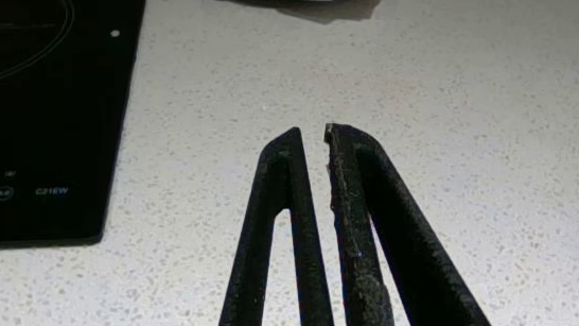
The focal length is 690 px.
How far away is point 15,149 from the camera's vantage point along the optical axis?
472 mm

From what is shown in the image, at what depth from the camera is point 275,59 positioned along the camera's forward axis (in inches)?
21.94

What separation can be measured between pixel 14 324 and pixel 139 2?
338 millimetres

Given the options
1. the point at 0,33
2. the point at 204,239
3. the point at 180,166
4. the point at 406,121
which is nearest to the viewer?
the point at 204,239

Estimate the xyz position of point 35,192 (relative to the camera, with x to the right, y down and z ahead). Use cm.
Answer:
(-16.6, 1.9, 44.1)

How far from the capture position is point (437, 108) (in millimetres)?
511

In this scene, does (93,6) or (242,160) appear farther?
(93,6)

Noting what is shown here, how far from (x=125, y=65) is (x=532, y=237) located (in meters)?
0.331

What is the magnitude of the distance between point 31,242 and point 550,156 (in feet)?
1.136

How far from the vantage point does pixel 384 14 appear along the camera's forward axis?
610mm

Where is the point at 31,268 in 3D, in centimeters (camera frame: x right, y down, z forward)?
(-15.5, 6.2, 40.3)

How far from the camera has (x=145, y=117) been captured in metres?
0.504

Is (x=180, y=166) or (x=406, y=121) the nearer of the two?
(x=180, y=166)

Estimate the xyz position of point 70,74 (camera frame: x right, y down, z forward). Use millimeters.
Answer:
(-174, -70, 536)

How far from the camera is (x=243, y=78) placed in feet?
1.772

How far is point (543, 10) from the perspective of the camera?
0.615 meters

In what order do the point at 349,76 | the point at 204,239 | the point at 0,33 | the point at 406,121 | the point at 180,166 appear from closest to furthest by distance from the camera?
the point at 204,239
the point at 180,166
the point at 406,121
the point at 349,76
the point at 0,33

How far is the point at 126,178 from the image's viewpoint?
45.7 centimetres

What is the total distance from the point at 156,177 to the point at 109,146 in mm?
44

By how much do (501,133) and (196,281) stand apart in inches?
9.59

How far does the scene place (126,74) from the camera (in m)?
0.536

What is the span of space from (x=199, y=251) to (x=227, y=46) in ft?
0.724
